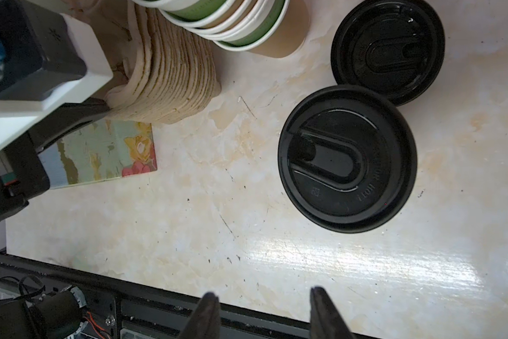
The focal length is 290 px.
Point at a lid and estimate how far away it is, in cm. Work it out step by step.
Position in the image: (346, 153)
Endpoints: (278, 163), (415, 154)
Size in the image = √((415 - 278)² + (163 - 154)²) = 137 px
Physical size ≈ 8.2 cm
Distance = focal length × physical size / size in the image = 290 × 8.2 / 137 = 17.4 cm
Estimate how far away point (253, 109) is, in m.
0.344
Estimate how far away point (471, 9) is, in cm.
25.1
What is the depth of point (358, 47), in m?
0.273
